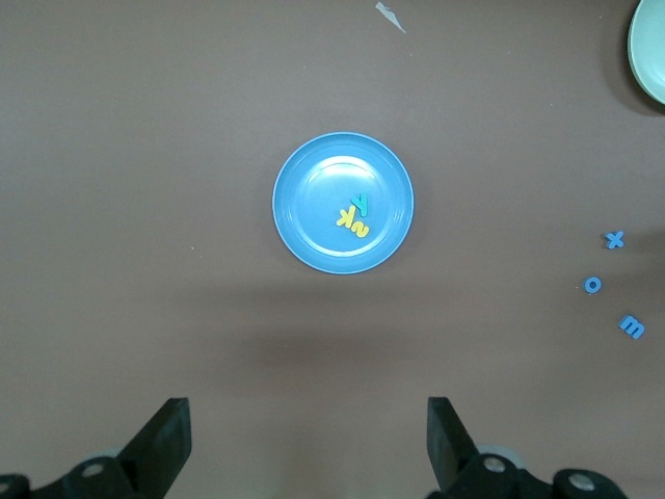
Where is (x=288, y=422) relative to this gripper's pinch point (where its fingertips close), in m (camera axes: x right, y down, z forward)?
(-0.065, 0.207, 0.477)

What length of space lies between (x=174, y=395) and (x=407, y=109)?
0.560 metres

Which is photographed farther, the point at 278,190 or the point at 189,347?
the point at 189,347

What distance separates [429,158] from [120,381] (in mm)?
581

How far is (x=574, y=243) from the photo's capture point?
60.7cm

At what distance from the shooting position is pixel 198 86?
21.97 inches

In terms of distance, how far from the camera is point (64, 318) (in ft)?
1.988

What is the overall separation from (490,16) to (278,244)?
0.437 metres

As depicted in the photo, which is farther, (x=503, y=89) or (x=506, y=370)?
(x=506, y=370)

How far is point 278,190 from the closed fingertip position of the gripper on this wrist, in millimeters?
433

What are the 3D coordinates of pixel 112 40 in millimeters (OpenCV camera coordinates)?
(-305, -293, 546)

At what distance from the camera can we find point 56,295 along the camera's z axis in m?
0.600

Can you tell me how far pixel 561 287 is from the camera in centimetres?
61.8

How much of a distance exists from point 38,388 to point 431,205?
26.27 inches

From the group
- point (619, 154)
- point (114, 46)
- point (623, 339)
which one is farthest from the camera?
point (623, 339)

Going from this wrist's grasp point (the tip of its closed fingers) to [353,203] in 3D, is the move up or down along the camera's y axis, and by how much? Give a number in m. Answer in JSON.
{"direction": "up", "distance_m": 0.135}

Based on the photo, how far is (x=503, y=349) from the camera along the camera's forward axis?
2.072 feet

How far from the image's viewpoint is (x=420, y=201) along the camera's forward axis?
591mm

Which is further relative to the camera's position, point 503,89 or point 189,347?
point 189,347

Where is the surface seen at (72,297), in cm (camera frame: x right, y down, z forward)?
(-39.7, 6.6, 60.1)

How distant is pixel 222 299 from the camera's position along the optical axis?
60.7cm

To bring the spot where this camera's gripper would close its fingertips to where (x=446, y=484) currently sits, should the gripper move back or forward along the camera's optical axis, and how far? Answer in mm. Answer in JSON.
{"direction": "back", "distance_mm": 43}

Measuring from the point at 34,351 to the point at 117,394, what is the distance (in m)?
0.140

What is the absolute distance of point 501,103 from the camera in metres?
0.571

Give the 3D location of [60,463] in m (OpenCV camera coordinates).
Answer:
(-0.443, 0.337, 0.644)

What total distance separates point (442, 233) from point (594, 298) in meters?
0.266

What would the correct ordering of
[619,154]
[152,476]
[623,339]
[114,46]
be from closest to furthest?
[152,476]
[114,46]
[619,154]
[623,339]
